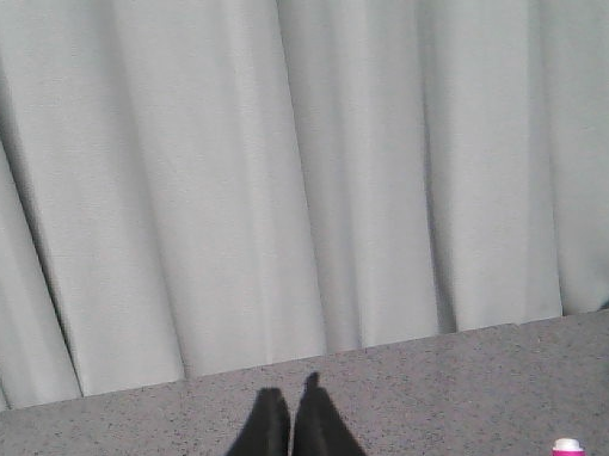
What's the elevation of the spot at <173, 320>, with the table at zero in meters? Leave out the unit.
0.055

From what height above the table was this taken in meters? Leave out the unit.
0.334

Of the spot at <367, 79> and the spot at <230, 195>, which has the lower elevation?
spot at <230, 195>

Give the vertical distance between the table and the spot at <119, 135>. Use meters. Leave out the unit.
0.257

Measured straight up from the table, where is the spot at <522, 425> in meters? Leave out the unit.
0.000

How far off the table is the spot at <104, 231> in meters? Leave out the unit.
0.174

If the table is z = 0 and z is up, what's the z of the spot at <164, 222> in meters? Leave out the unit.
0.162

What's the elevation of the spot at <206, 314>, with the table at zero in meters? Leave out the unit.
0.054

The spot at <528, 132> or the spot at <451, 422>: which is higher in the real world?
spot at <528, 132>

